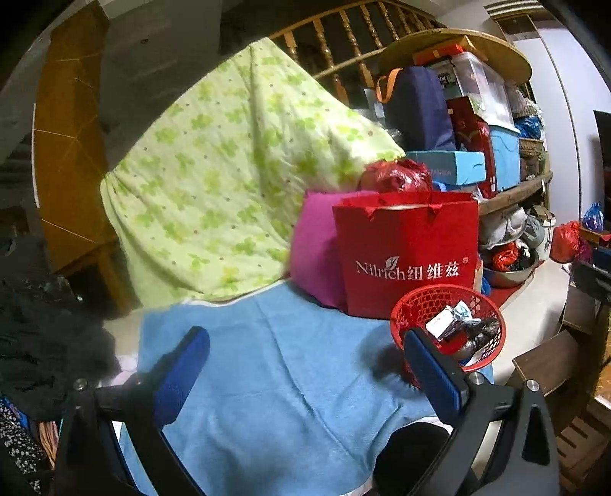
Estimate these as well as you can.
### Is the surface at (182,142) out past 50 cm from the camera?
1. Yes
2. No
1

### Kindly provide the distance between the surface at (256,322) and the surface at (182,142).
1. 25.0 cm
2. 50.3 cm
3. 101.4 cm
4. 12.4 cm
3

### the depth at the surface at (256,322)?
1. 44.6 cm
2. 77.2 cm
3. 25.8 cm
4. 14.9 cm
2

